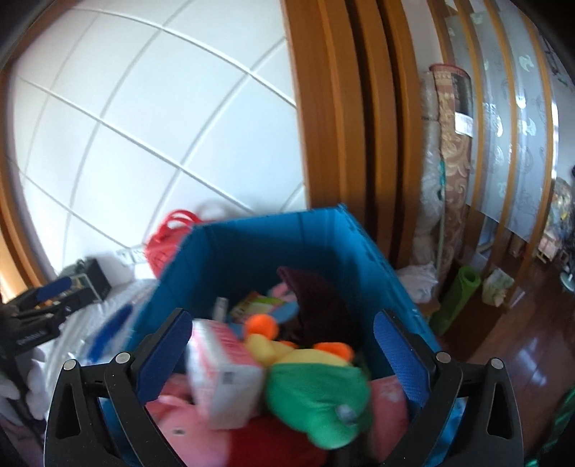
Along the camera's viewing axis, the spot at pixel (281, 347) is 23 cm out.
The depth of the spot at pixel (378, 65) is 51 cm.
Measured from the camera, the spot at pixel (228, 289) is 64 cm away.
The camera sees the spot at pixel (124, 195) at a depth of 68 cm.
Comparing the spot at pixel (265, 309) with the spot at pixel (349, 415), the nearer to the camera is the spot at pixel (349, 415).
